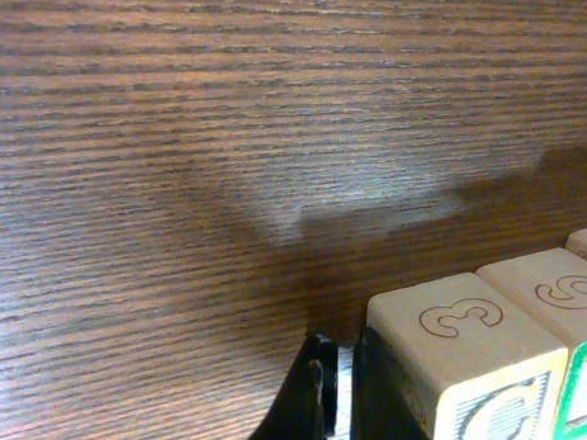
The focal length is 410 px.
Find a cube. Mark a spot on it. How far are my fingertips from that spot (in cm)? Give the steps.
Where the fingertips would meet: pixel (325, 358), depth ≈ 9.5 cm
Cube: pixel (478, 359), depth ≈ 7.6 cm
Forward = object depth − fingertip depth = 7.6 − 9.5 = -1.9 cm
Right of the fingertips ≈ 2.9 cm
Down from the fingertips ≈ -0.6 cm
Distance = √(forward² + right² + down²) = √((-1.9)² + 2.9² + (-0.6)²) = 3.5 cm
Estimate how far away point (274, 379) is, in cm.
9.7
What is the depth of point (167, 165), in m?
0.072
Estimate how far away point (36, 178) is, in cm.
6.5
